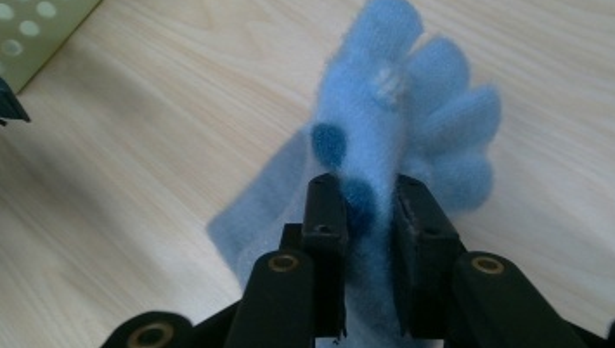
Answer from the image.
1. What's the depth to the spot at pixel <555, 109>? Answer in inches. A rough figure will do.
7 in
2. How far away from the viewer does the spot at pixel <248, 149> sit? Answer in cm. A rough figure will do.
20 cm
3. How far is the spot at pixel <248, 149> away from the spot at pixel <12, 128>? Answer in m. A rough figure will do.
0.17 m
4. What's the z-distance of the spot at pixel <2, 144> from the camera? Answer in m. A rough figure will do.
0.25 m
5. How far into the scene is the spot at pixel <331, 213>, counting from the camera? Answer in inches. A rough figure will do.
3 in
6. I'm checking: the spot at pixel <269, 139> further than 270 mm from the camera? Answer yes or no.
no
